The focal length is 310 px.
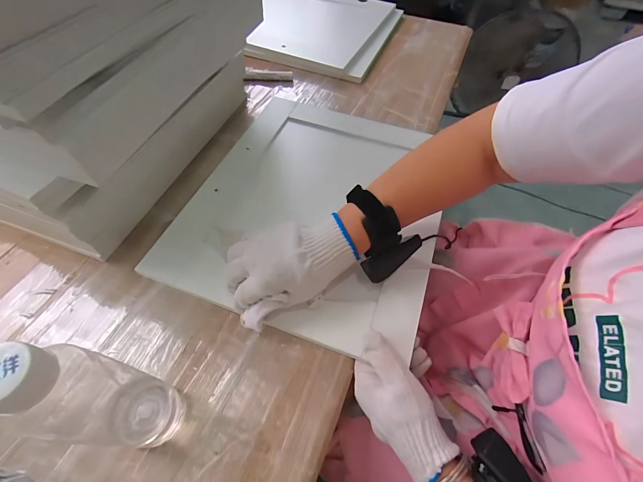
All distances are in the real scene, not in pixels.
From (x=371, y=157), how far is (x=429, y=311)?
10.11 inches

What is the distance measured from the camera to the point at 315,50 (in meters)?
0.948

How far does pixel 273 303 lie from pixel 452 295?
0.275 metres

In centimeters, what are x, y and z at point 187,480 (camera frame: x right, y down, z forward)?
(-11.9, 21.3, 27.9)

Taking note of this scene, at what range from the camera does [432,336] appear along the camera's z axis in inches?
18.05

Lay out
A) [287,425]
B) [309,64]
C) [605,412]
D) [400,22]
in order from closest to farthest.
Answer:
[605,412] → [287,425] → [309,64] → [400,22]

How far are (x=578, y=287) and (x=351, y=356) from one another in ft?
0.692

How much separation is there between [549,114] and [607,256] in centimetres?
11.7

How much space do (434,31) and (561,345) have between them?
0.773 metres

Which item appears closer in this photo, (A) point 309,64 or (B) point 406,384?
(B) point 406,384

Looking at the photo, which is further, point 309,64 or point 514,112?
point 309,64

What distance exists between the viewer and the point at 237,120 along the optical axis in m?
0.566

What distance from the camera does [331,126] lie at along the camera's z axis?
1.756 feet

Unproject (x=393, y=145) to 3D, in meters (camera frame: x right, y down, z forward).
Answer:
(0.118, -0.157, 0.515)

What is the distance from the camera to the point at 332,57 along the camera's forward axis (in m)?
0.966

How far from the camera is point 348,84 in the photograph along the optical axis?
0.629 metres

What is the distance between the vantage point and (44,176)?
303 millimetres

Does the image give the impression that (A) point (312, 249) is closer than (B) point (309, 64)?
Yes

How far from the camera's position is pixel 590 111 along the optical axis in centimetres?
22.7

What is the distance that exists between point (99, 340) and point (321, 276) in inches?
9.97

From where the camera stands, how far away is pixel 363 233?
1.073 ft

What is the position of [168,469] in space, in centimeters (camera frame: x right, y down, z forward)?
(-13.8, 20.6, 28.4)

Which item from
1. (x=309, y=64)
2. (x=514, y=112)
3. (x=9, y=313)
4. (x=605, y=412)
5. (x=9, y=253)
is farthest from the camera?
(x=309, y=64)
